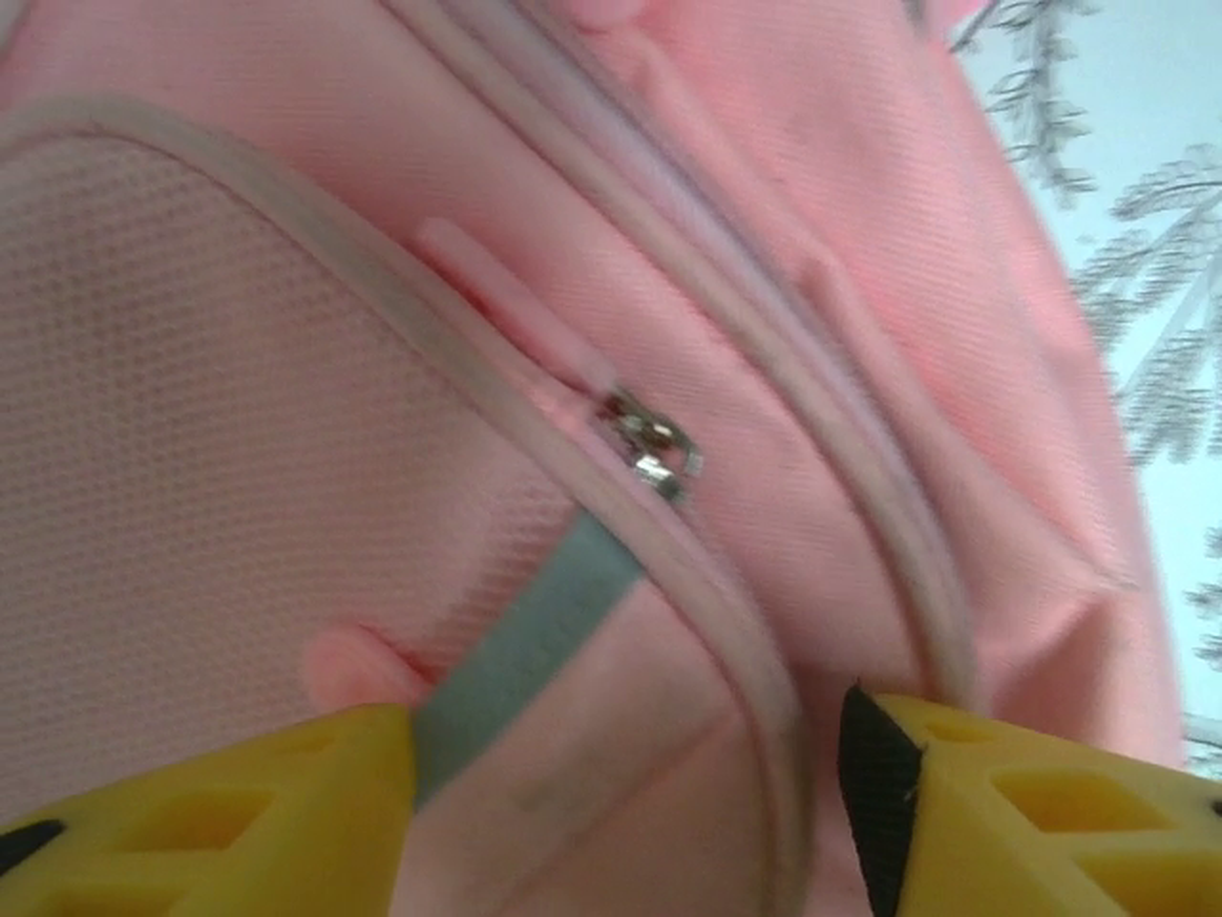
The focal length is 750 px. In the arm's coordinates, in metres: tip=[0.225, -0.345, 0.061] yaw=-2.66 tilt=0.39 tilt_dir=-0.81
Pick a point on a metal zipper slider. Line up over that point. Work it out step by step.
Metal zipper slider: pixel (650, 449)
Where the gripper would land: (631, 732)
Error right in the image ≈ 0.004 m
Error up in the image ≈ 0.035 m
Image right, in the arm's axes = (cos(yaw), sin(yaw)) = (cos(-2.66), sin(-2.66)) = (-0.886, -0.463)
Image up, in the arm's axes = (-sin(yaw), cos(yaw)) = (0.463, -0.886)
Move = error right × image right + error up × image up = 0.004 × (-0.886, -0.463) + 0.035 × (0.463, -0.886) = (0.013, -0.033) m
Goal = tip + move = (0.225, -0.345) + (0.013, -0.033) = (0.238, -0.378) m
Length of the move = √(0.013² + (-0.033)²) = 0.035 m
Lined up already (within 0.02 m)? 0.035 ≥ 0.02, so no
